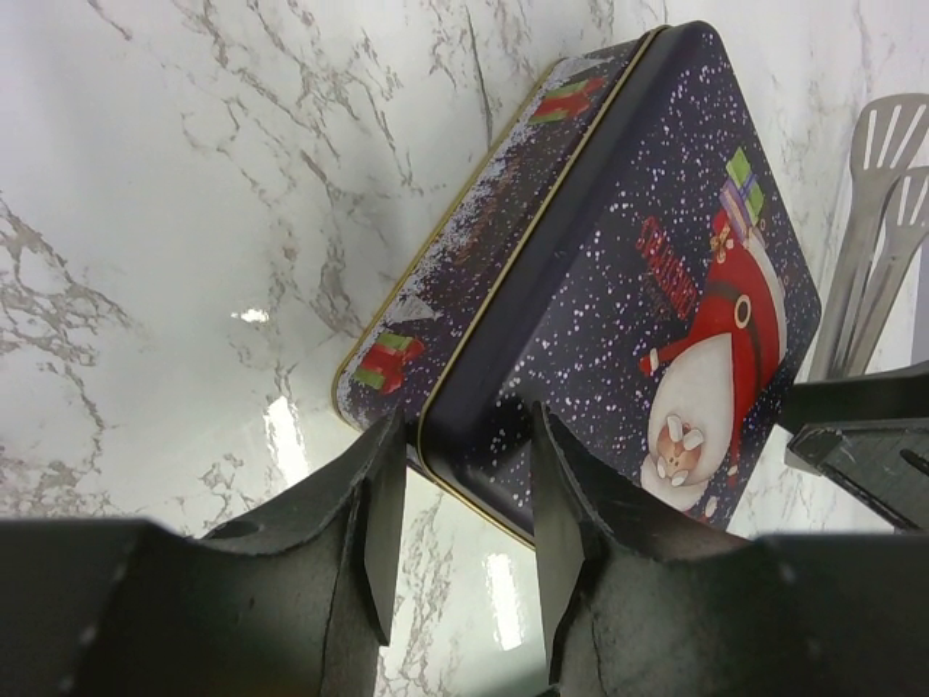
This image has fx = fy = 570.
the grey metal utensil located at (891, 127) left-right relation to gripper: right
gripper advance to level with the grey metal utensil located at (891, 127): 0.286 m
